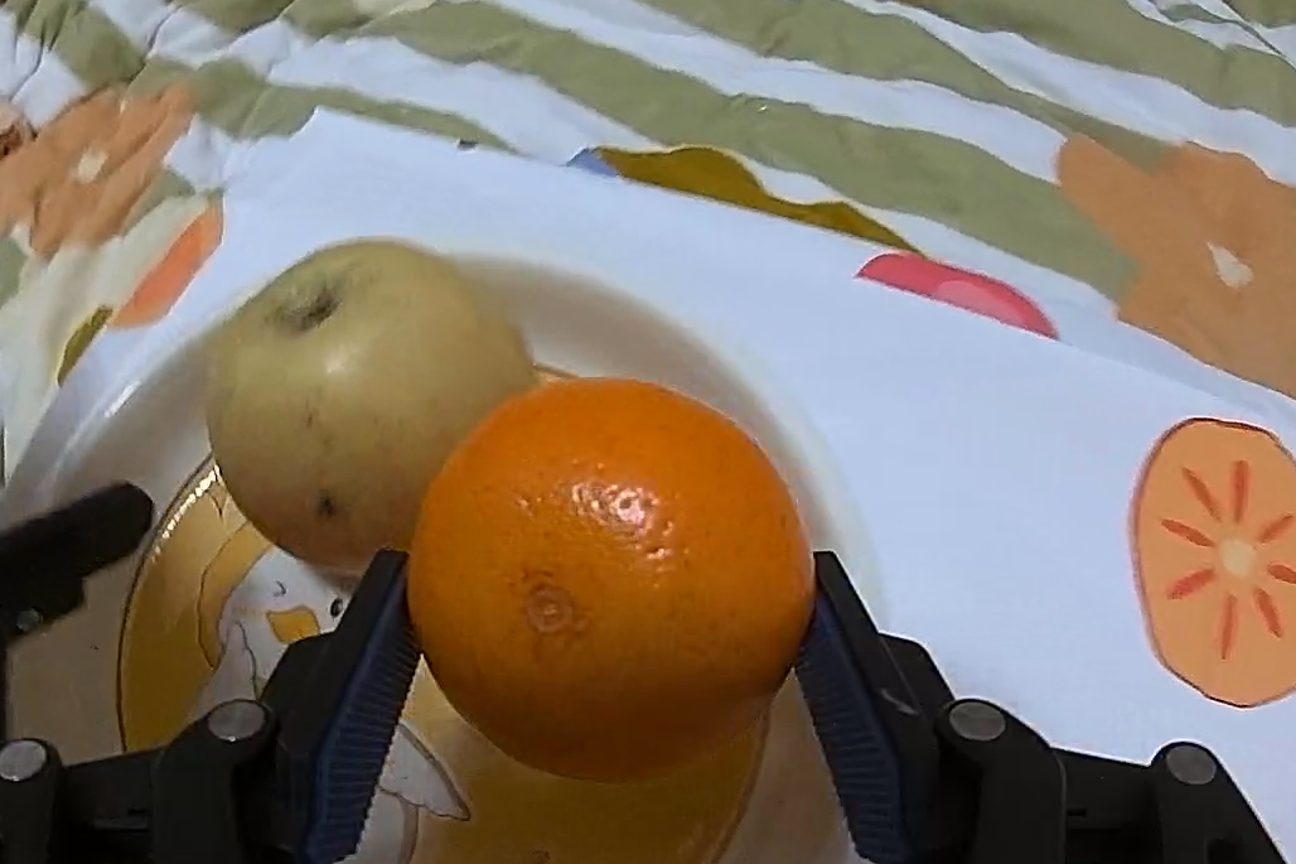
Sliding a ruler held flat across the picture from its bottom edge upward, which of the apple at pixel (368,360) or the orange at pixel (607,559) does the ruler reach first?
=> the orange
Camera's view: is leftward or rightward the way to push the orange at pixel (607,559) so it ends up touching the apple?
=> leftward
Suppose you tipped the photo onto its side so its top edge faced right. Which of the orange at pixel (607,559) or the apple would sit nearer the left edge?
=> the orange
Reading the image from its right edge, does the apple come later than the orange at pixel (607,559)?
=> yes
